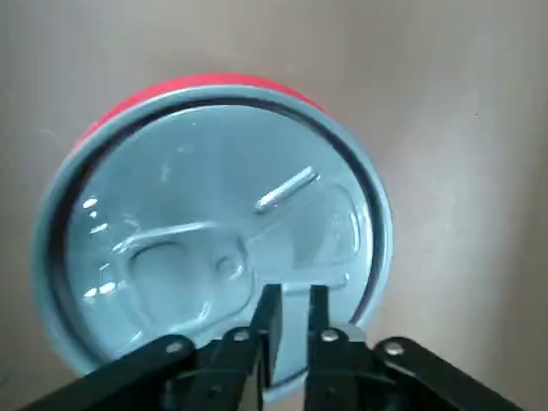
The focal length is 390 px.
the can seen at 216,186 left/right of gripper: left
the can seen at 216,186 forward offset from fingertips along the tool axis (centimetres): 2.0
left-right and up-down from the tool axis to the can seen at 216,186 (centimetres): 3.7 left, then 4.6 up
